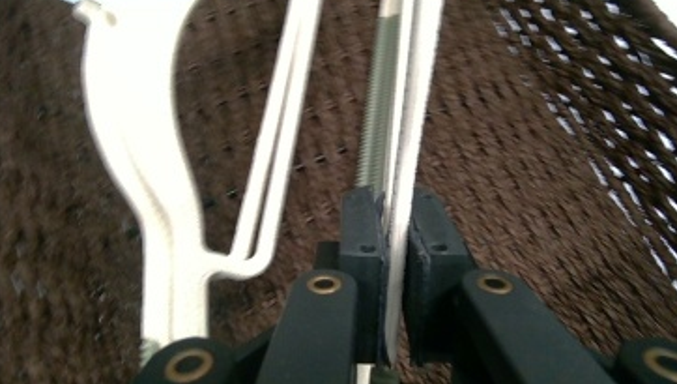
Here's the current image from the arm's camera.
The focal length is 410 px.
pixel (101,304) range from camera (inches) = 7.1
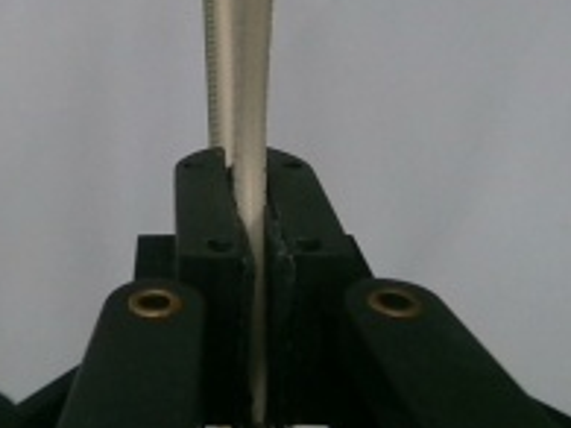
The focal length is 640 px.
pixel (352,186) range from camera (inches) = 9.7
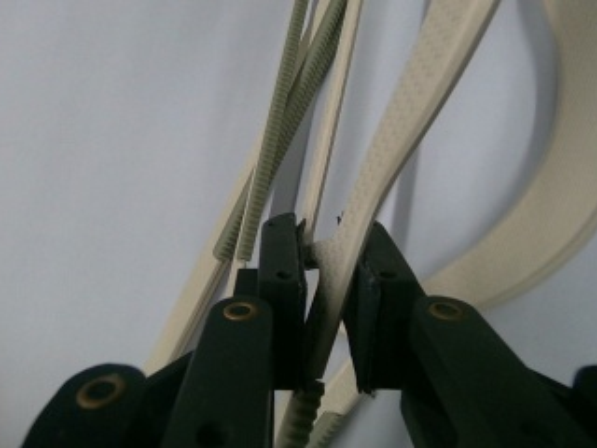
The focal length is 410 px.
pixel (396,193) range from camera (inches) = 6.0
